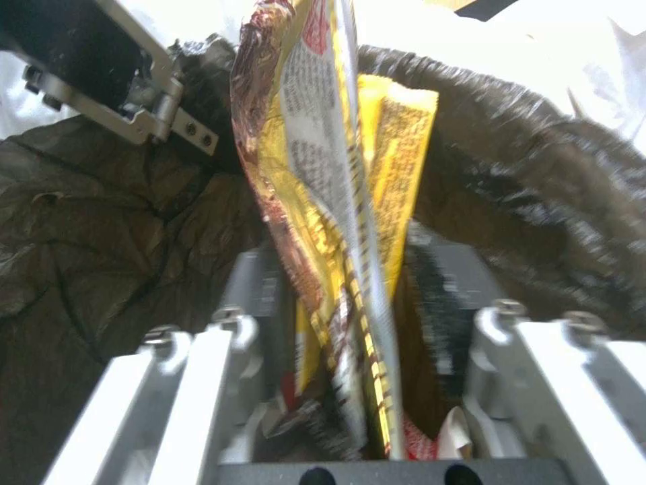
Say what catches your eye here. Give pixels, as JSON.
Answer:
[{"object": "crumpled yellow-and-silver wrapper", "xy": [330, 196]}]

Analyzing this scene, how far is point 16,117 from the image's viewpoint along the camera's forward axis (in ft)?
1.11

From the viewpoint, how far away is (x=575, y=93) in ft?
1.40
